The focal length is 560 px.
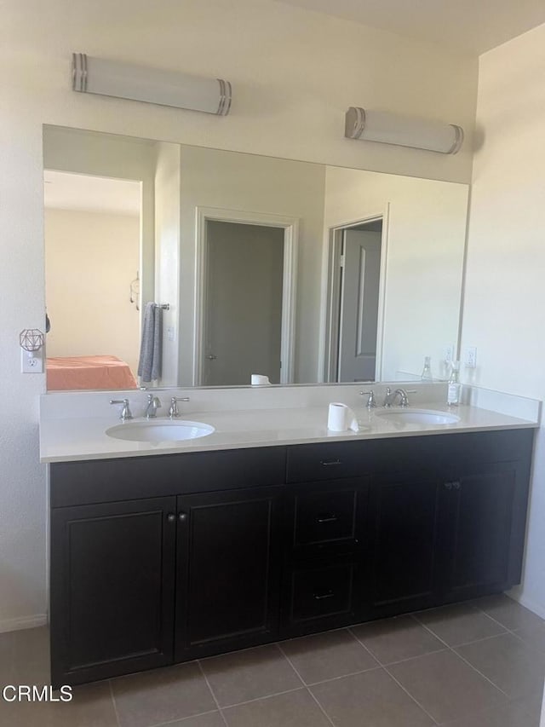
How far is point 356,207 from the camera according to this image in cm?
272

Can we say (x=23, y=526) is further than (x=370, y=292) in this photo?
No

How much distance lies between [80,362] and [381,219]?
63.7 inches

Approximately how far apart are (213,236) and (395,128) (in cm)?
100

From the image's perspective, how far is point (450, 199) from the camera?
2.90 metres

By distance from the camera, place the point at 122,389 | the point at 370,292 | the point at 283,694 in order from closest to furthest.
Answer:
the point at 283,694, the point at 122,389, the point at 370,292

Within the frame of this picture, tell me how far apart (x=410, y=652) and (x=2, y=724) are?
1.47 meters

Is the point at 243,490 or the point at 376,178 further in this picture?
the point at 376,178

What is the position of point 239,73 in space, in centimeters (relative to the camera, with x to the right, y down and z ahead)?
(-14, -122, 236)

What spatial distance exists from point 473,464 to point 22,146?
7.34 ft

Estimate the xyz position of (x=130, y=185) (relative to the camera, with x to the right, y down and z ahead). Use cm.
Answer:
(-59, -74, 230)

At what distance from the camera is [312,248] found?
8.73ft

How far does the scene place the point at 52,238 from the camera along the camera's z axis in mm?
2180

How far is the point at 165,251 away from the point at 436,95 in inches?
61.4

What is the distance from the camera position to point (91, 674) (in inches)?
73.9

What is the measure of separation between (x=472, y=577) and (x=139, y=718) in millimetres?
1509

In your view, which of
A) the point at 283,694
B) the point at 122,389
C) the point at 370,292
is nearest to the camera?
the point at 283,694

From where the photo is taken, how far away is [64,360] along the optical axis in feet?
7.36

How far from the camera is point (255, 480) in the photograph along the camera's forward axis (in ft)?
6.65

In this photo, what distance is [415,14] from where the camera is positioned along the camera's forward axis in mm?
2420

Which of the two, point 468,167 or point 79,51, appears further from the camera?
point 468,167

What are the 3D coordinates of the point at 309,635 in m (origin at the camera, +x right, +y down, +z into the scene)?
(0.15, 1.09, 2.24)

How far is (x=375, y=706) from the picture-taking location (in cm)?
191
